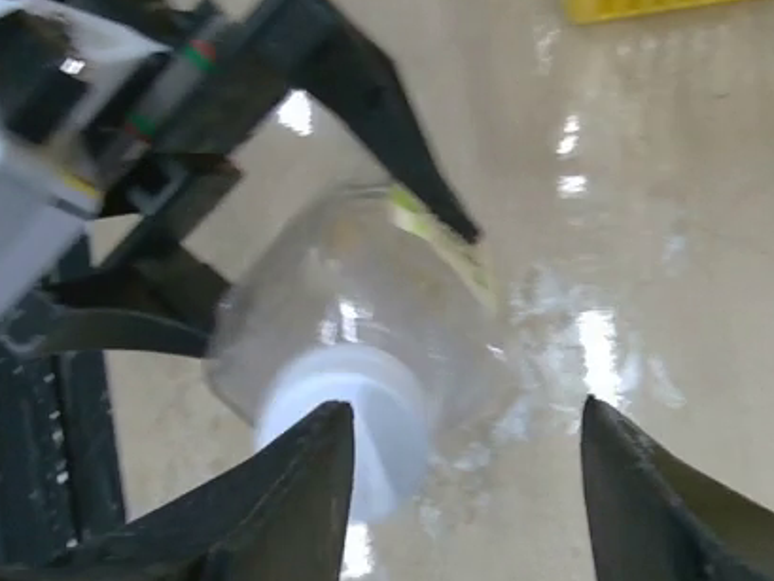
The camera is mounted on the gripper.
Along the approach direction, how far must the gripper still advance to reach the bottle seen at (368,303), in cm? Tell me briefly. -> Roughly 4.6 cm ahead of the tips.
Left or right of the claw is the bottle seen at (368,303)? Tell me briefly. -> Left, judging by the image.
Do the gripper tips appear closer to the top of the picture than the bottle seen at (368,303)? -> No.
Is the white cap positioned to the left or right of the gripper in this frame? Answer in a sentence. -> It's left for the white cap.
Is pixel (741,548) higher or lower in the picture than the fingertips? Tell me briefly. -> In the picture, pixel (741,548) appears lower than the fingertips.
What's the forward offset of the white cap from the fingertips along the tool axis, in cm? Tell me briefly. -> About 1.4 cm, forward only.
